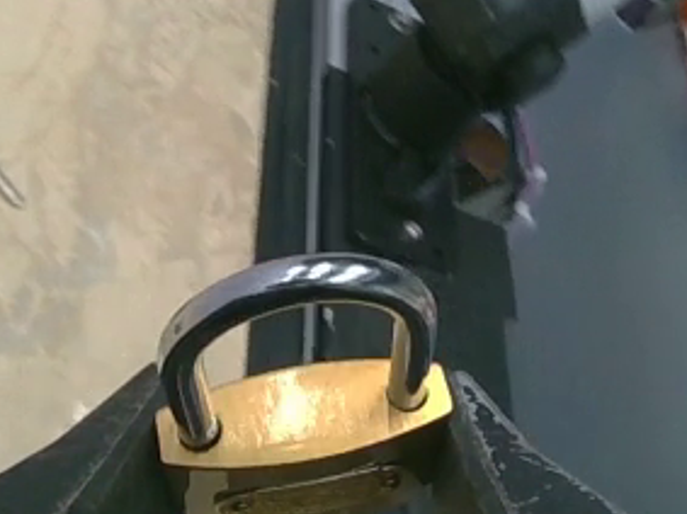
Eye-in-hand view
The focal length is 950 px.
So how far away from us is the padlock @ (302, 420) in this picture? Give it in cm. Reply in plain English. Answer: Estimated at 11.9cm.
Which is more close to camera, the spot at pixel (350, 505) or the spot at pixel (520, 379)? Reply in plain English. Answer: The spot at pixel (350, 505) is in front.
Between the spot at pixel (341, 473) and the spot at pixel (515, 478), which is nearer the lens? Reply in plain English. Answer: That's the spot at pixel (515, 478).
